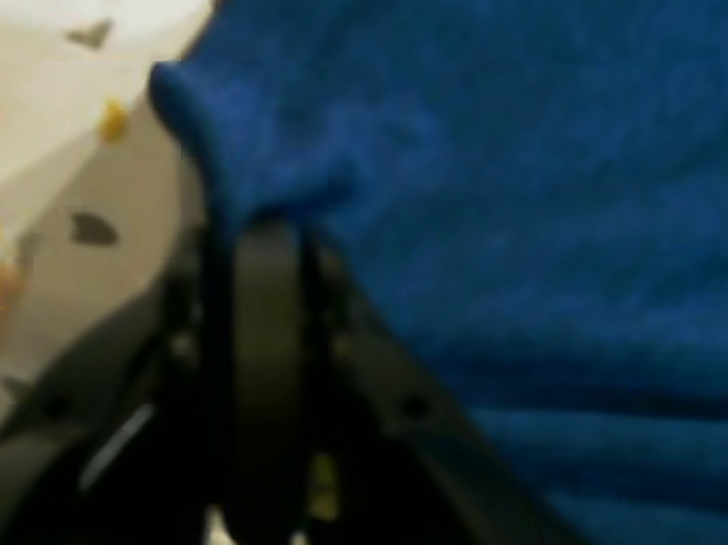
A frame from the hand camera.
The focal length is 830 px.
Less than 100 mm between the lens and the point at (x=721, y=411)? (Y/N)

N

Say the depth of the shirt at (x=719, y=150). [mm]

around 178 mm

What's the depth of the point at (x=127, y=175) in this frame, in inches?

around 6.4 in

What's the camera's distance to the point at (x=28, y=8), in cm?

around 15.6 cm

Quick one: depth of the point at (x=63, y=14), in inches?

around 6.2 in

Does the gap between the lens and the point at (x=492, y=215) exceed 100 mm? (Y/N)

Y

